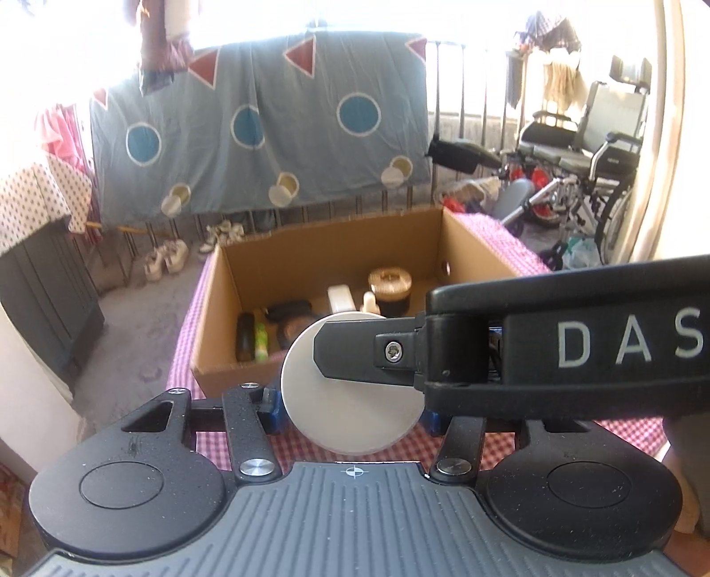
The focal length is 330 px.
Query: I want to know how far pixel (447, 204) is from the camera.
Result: Approximately 140.8 cm
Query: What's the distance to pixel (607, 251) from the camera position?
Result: Approximately 108.9 cm
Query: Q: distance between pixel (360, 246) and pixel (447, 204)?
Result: Approximately 111.0 cm
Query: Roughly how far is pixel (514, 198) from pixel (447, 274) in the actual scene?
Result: Approximately 79.4 cm
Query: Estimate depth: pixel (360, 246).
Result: Approximately 42.7 cm
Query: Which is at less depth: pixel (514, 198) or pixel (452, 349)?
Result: Pixel (452, 349)
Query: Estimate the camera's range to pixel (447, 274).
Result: Approximately 44.5 cm
